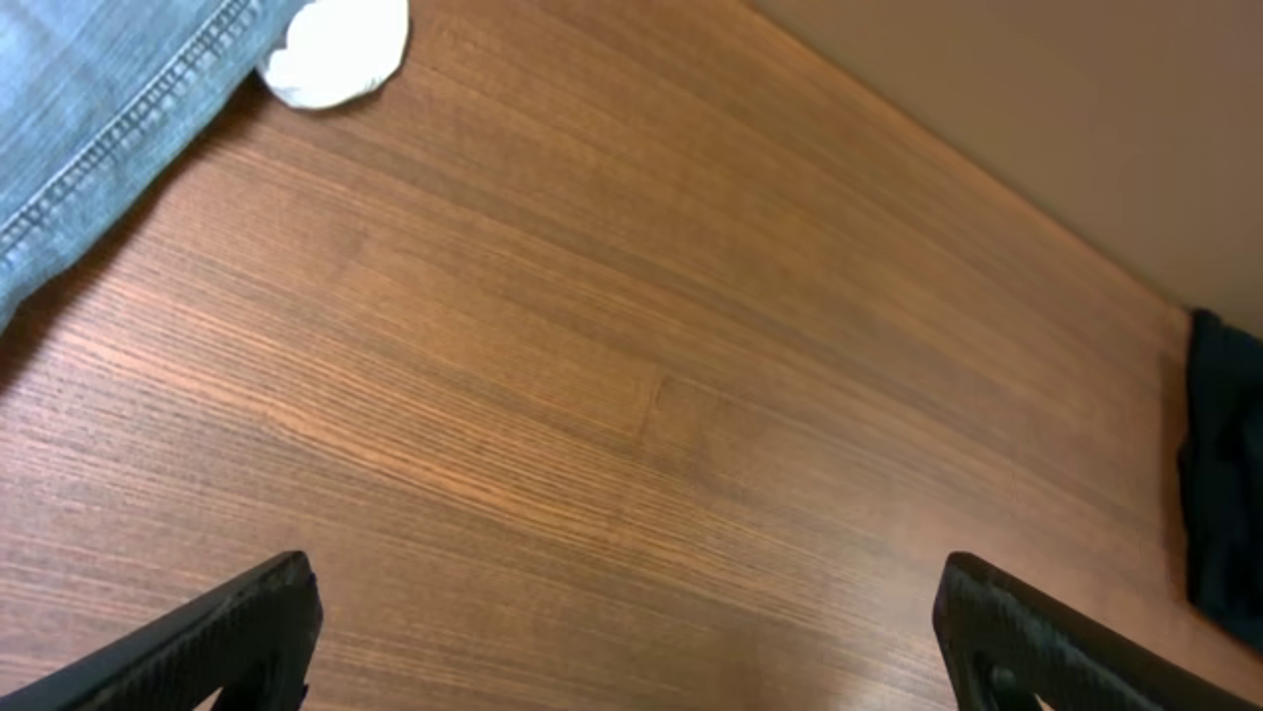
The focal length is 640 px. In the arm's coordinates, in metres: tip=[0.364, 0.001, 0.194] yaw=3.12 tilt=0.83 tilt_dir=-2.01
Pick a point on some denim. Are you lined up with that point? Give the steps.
Denim: at (125, 70)
Spot straight below the gripper: (434, 557)
Error right in the picture ≈ -0.140 m
Error up in the picture ≈ 0.183 m
Picture right, in the arm's axes = (cos(yaw), sin(yaw)) = (cos(3.12), sin(3.12)) = (-1.000, 0.022)
Picture up, in the arm's axes = (-sin(yaw), cos(yaw)) = (-0.022, -1.000)
Move = error right * picture right + error up * picture up = -0.140 * (-1.000, 0.022) + 0.183 * (-0.022, -1.000) = (0.136, -0.186) m
Target = tip + move = (0.364, 0.001) + (0.136, -0.186) = (0.500, -0.185) m
Length of the move = sqrt(0.136^2 + (-0.186)^2) = 0.230 m
Lined up (within 0.02 m)? 0.230 >= 0.02, so no
